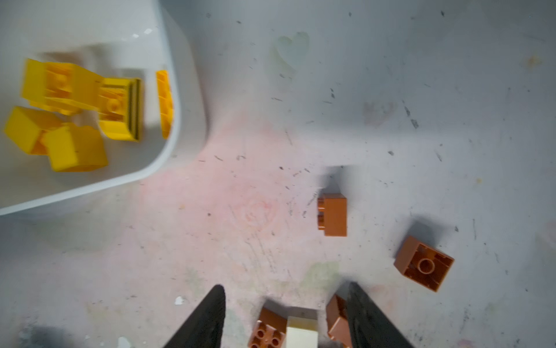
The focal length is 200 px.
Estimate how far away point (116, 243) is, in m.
0.239
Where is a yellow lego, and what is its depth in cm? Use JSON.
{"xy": [74, 144], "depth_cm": 20.0}
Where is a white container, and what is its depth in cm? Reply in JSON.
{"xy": [118, 38], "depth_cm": 21.1}
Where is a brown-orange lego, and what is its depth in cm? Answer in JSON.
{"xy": [421, 262], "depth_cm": 17.7}
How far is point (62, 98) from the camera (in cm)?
18.8
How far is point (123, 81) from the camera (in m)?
0.198
